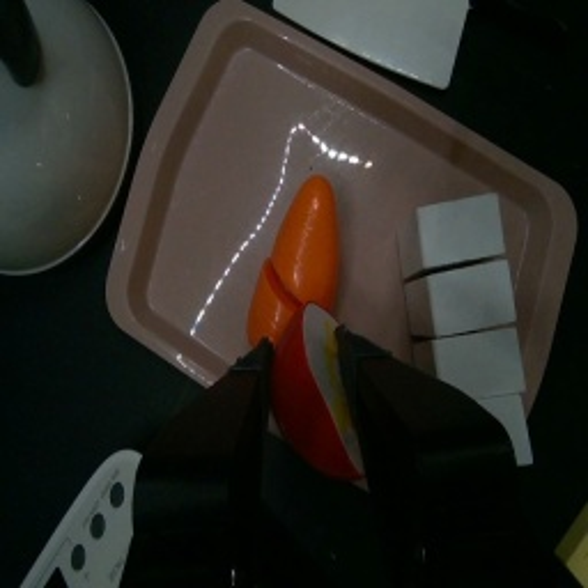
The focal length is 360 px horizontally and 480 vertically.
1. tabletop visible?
yes
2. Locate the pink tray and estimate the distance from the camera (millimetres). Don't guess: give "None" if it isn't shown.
207,141, 223 millimeters
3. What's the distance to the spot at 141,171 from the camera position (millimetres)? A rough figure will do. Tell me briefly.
It's about 210 millimeters away.
